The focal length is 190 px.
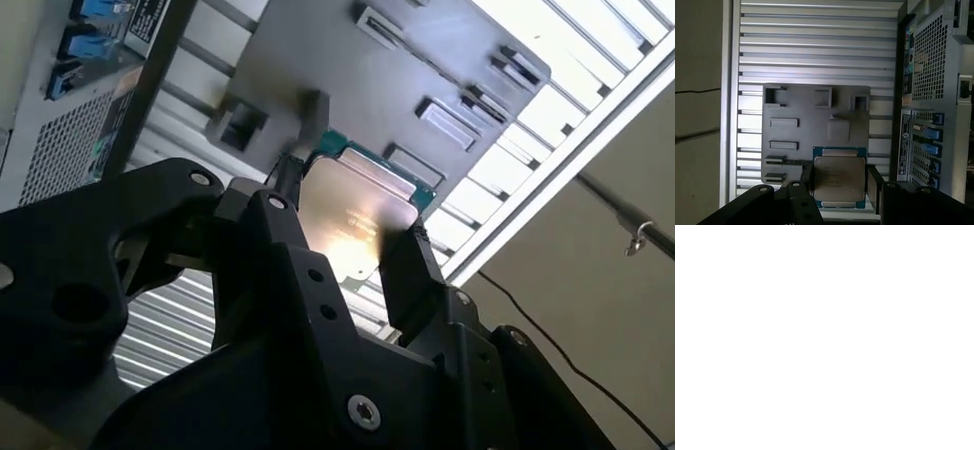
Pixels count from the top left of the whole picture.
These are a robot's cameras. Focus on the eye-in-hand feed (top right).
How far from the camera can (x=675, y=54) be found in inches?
47.32

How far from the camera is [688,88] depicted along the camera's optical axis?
1.21m

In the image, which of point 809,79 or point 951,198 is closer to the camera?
point 951,198

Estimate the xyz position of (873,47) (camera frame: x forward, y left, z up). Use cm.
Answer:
(37.3, -9.8, 13.6)

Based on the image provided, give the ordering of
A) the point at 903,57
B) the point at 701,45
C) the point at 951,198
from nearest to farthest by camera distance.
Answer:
the point at 951,198
the point at 903,57
the point at 701,45

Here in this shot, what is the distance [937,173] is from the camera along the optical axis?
0.757 ft

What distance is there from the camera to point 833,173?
0.509 ft

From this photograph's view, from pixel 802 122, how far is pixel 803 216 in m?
0.30

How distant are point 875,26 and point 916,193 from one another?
1.142 ft

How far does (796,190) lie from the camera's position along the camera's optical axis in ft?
0.35

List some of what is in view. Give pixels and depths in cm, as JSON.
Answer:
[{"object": "cpu", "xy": [838, 175], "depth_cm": 15.5}, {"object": "tray", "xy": [815, 107], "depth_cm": 37.2}]

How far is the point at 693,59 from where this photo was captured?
1203mm

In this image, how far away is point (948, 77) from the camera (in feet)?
0.72

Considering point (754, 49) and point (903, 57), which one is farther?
point (754, 49)

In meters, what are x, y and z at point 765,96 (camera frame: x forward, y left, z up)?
(0.338, 0.109, 0.034)

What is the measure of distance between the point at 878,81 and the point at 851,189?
271 millimetres

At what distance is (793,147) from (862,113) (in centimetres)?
15.2

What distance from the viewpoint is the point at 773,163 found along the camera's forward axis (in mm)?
359
